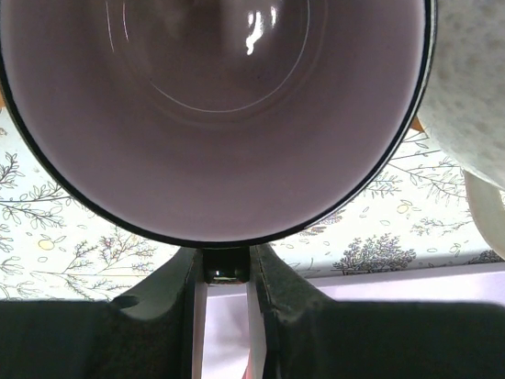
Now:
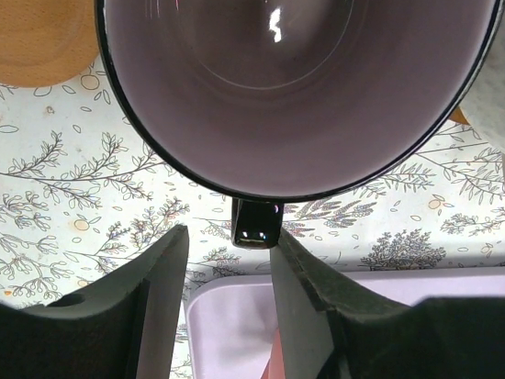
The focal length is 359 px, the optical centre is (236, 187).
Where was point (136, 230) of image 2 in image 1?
[103, 247]
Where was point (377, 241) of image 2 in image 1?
[348, 247]
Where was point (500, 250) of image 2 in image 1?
[468, 249]
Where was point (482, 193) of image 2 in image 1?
[448, 196]
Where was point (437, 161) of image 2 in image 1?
[403, 167]
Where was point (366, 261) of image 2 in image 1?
[339, 266]
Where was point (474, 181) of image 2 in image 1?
[440, 185]
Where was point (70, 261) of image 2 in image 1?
[37, 280]
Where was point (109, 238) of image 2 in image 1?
[76, 256]
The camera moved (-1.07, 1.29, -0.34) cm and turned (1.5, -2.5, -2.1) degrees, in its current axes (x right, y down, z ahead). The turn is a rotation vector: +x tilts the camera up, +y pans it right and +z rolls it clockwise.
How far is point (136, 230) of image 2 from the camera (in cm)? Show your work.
Same point in image 1: (103, 247)
Lens distortion: small
Without the rotation = (103, 247) rotated by (-1.5, 2.5, 2.1) degrees = (118, 251)
Shift in y = 251 − 230 = 21 px
Pixels from centre = 251 − 187 = 64 px
Depth = (focal length × move down − pixels from centre × move ahead) ÷ shift = (359 × 1.29 − 64 × (-0.34)) ÷ 21 = (463.11 − (-21.76)) ÷ 21 = 484.87 ÷ 21 = 23.1 cm
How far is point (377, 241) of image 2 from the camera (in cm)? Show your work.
Same point in image 1: (348, 247)
Lens distortion: small
Without the rotation = (348, 247) rotated by (-1.5, 2.5, 2.1) degrees = (364, 262)
Shift in y = 262 − 241 = 21 px
Pixels from centre = 262 − 187 = 75 px
Depth = (focal length × move down − pixels from centre × move ahead) ÷ shift = (359 × 1.29 − 75 × (-0.34)) ÷ 21 = (463.11 − (-25.5)) ÷ 21 = 488.61 ÷ 21 = 23.3 cm
